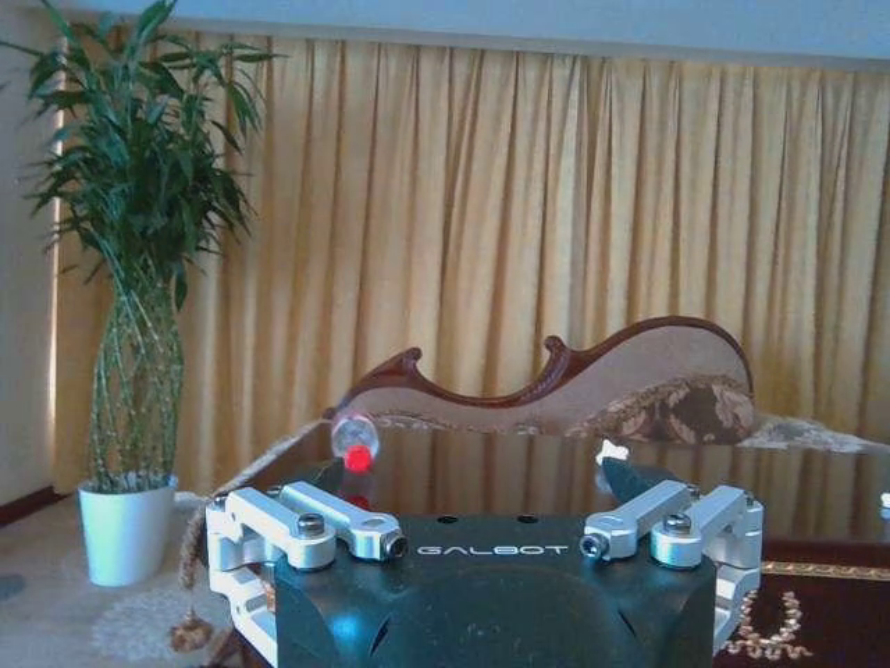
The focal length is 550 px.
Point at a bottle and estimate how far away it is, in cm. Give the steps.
Position in the image: (353, 434)
Edges: (331, 443), (378, 443)
Apparent size = 378 - 331 = 47 px
True size ≈ 6.1 cm
Depth = focal length · true size / apparent size = 550 · 6.1 / 47 = 71.4 cm
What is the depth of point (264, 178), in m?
2.658
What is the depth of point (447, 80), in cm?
266.1
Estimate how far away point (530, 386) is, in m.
2.194
